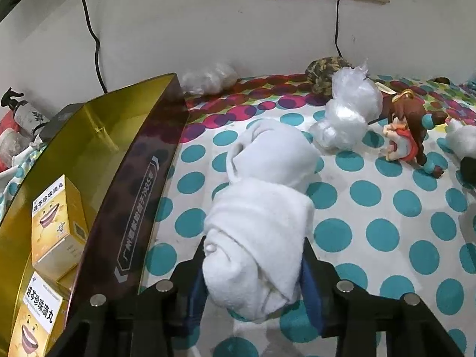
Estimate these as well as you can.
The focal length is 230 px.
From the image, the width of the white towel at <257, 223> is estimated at 4.2 cm.
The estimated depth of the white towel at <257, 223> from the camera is 9.6 cm.
